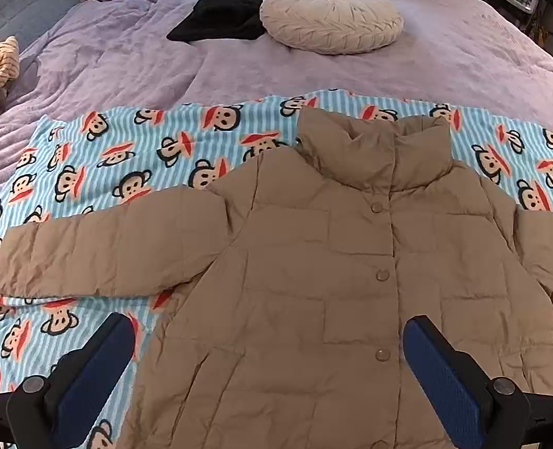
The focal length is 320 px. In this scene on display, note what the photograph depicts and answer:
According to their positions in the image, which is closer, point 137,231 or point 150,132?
point 137,231

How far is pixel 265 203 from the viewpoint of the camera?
466 mm

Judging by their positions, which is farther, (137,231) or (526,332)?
(137,231)

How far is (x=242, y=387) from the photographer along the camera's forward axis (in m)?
0.322

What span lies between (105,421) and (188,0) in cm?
140.6

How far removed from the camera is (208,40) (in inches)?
31.61

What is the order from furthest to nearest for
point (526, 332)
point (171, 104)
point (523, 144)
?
1. point (171, 104)
2. point (523, 144)
3. point (526, 332)

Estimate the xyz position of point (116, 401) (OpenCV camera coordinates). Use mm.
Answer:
(-212, 238, 343)

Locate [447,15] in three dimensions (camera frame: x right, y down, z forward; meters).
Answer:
(0.605, -0.727, 0.831)

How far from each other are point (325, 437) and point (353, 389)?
62mm

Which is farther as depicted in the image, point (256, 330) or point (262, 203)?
point (262, 203)

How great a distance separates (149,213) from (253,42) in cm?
58.0

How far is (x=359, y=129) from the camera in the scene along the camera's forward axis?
0.487 metres

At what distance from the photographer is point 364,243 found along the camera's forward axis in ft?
1.394

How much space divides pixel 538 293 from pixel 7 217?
96.2 centimetres

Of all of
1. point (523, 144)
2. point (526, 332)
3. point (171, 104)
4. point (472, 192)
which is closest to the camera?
point (526, 332)

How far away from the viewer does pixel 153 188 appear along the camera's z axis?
53.3cm

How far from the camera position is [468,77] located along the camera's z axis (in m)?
0.630

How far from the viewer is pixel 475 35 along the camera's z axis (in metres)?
0.756

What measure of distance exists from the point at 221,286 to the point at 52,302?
1.007 ft

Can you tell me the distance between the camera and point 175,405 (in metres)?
0.315

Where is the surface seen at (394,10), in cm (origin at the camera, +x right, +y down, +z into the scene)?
(31.9, -56.9, 67.6)

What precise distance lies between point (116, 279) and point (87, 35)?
102.5 centimetres
